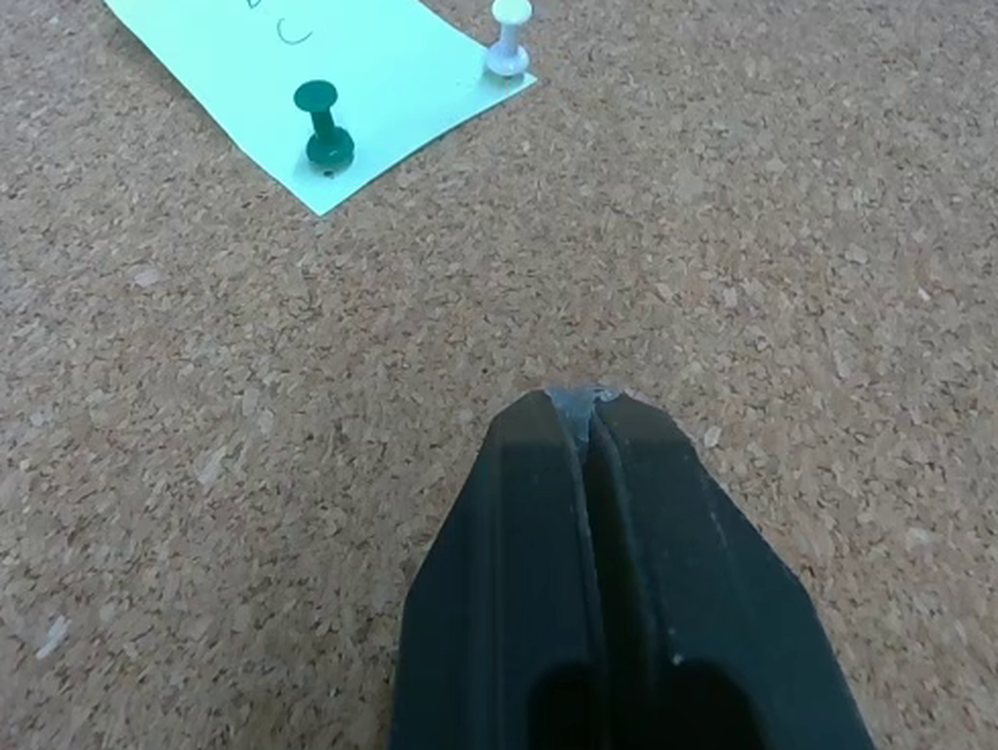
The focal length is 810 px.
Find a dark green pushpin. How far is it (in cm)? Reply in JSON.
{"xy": [330, 147], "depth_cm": 13.1}
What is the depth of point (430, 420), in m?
0.106
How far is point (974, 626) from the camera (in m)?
0.090
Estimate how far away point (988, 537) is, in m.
0.096
